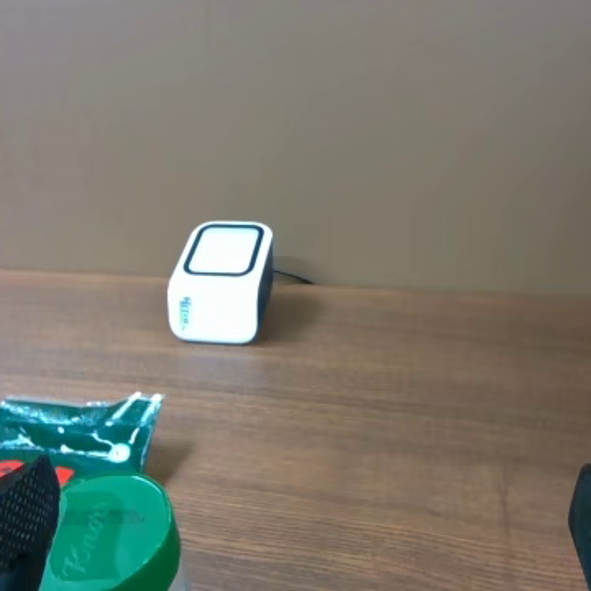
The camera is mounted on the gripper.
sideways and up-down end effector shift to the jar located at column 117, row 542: Left 2.4 in, then down 2.5 in
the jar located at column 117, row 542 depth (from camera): 6.3 in
